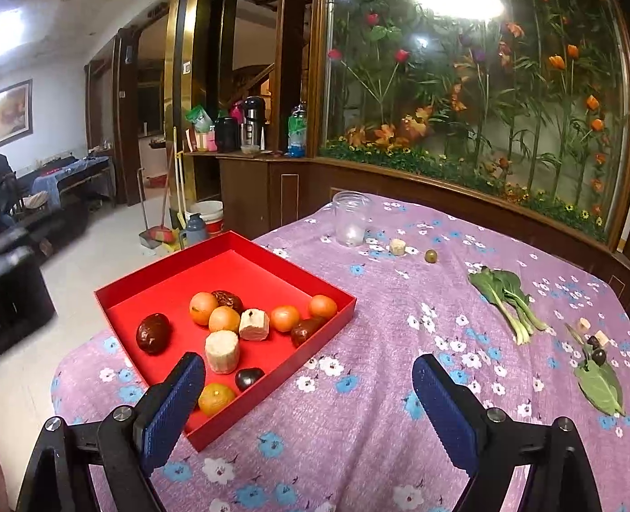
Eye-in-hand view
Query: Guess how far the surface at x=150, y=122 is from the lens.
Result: 372.3cm.
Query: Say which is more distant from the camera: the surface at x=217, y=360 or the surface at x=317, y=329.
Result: The surface at x=317, y=329.
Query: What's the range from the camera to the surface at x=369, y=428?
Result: 19.9cm.
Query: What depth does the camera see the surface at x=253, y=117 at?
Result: 168.5cm.
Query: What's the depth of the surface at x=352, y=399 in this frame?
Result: 22.7cm.
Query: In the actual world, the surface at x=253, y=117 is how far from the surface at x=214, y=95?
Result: 50.7cm.
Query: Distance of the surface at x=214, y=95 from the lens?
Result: 182.1cm.
